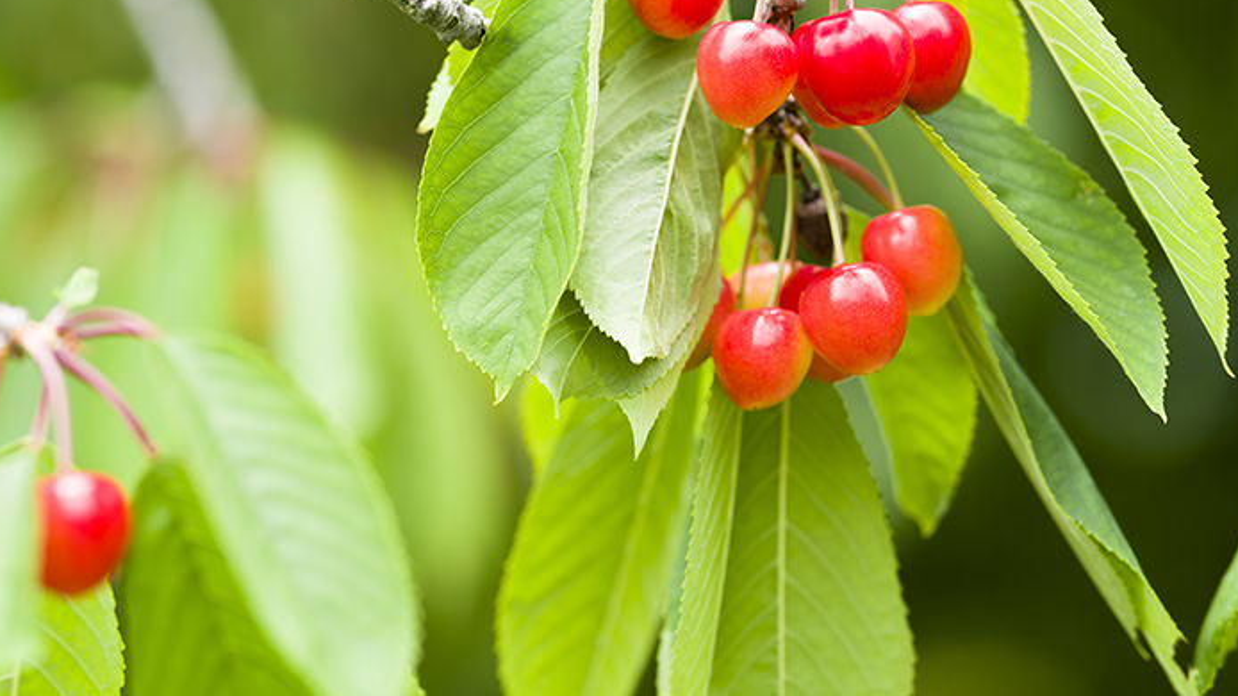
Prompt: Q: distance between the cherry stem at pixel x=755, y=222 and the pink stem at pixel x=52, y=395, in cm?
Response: 13.4

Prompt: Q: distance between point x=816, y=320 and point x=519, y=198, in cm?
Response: 5.8

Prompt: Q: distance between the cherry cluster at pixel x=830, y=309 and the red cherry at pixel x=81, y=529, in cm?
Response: 13.3

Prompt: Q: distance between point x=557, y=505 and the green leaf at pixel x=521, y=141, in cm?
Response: 10.1

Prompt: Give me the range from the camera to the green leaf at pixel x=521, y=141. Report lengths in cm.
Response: 33.6

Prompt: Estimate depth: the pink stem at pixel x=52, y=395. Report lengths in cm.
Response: 33.2

